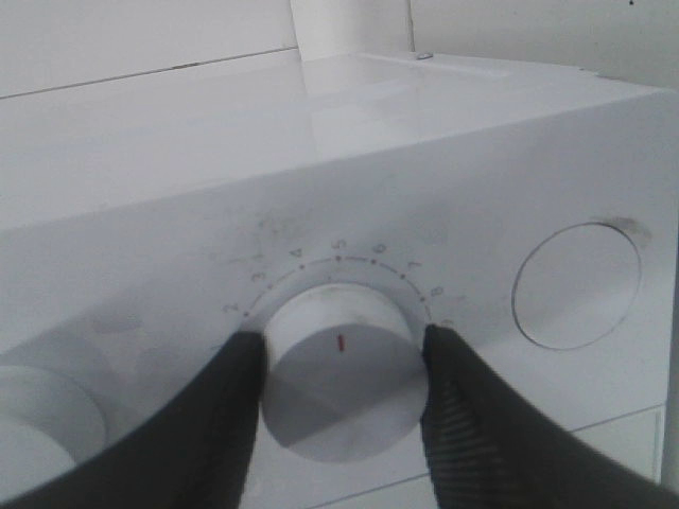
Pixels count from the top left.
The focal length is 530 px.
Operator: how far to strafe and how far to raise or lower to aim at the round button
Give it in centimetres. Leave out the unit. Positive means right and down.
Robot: [6.0, -1.1]
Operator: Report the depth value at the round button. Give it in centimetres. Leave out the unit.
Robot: 13.6
